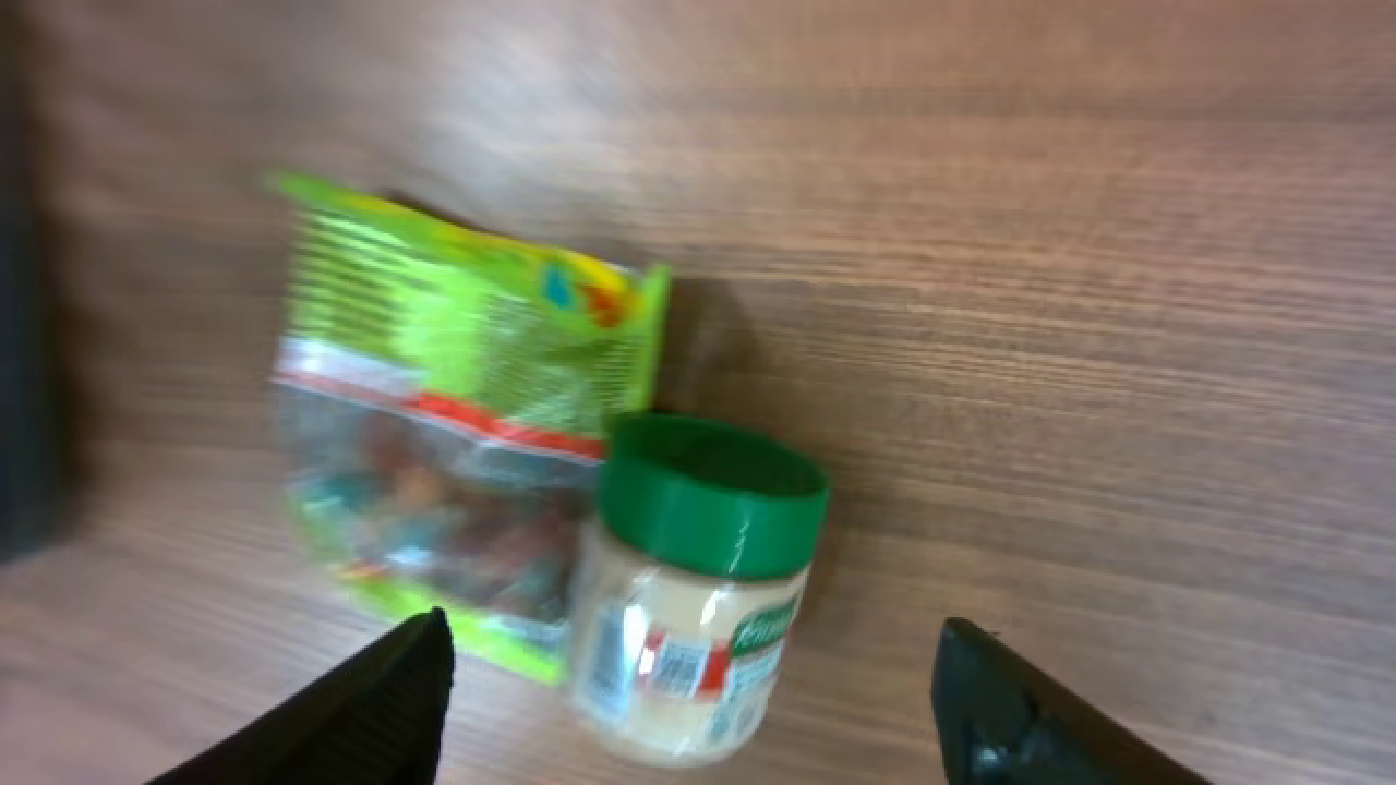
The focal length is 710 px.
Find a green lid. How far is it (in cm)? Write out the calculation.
Location: (714, 493)
Edge pixels: (602, 471), (818, 525)
Apparent span = sqrt((818 - 602)^2 + (525 - 471)^2) = 223 px
Physical span: about 6.0 cm
Distance from the camera = focal length * physical span / apparent span = 710 * 6.0 / 223 = 19.1 cm
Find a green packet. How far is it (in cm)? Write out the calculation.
Location: (467, 356)
Edge pixels: (382, 610), (478, 232)
Apparent span = sqrt((478 - 382)^2 + (610 - 232)^2) = 390 px
Physical span: about 14.1 cm
Distance from the camera = focal length * physical span / apparent span = 710 * 14.1 / 390 = 25.7 cm
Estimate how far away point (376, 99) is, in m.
0.255
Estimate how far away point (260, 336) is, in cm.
28.6
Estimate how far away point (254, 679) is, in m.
0.318
